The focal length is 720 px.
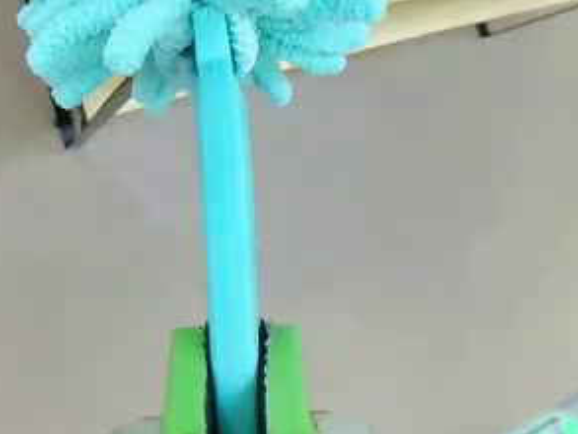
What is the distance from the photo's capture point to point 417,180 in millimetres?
636

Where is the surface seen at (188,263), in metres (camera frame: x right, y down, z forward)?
(-0.079, 0.037, 0.561)

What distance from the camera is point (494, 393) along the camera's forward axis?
26.60 inches

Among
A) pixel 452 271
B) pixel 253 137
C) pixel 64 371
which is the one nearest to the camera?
pixel 64 371

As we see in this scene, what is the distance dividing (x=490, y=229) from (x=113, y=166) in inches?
14.00

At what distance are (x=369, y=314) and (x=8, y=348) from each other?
30.4 cm

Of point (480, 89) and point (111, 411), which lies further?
point (480, 89)

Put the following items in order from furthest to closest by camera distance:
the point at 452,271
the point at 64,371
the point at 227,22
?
the point at 452,271, the point at 64,371, the point at 227,22

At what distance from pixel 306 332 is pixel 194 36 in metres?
0.485

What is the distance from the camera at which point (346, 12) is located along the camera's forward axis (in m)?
0.147

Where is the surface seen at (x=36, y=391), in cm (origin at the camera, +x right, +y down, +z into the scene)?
(-19.2, 13.7, 51.8)

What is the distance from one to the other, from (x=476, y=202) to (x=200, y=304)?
278mm

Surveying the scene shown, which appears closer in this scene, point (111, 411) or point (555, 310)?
point (111, 411)

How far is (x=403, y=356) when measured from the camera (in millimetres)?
636

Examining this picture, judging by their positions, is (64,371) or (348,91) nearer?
(64,371)

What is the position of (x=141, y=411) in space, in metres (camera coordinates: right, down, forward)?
(-0.115, 0.156, 0.550)

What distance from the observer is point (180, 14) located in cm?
13.2

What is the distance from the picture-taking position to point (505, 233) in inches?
26.59

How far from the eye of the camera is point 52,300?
0.522m

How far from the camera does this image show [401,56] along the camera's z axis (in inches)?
24.76

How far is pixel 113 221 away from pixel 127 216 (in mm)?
12

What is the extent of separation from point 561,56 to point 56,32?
670 mm

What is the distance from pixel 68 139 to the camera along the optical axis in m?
0.520
